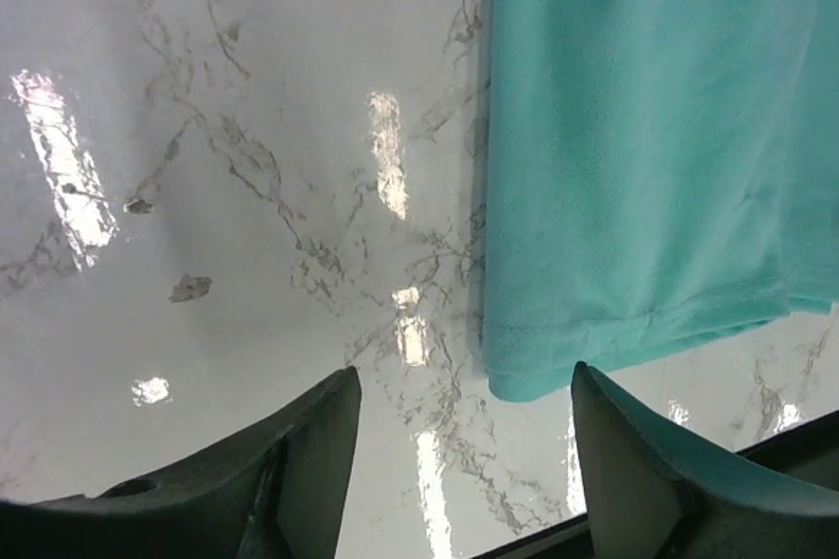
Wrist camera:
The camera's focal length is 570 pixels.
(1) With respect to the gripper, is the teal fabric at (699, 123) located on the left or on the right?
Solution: Right
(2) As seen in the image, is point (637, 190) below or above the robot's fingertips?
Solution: Above
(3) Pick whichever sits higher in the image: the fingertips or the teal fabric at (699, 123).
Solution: The teal fabric at (699, 123)
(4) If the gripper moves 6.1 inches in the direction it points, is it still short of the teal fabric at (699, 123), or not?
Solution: No
